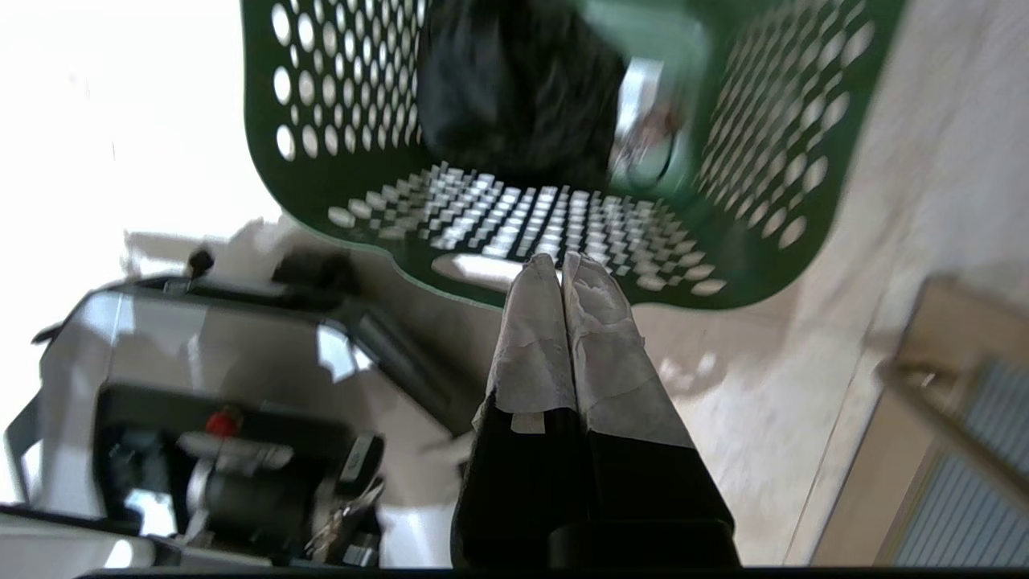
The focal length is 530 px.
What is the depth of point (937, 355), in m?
0.574
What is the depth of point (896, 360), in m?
0.634
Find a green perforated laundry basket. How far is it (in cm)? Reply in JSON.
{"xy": [709, 242], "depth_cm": 44.1}
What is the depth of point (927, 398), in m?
0.490
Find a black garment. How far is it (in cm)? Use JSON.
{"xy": [519, 71], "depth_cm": 50.1}
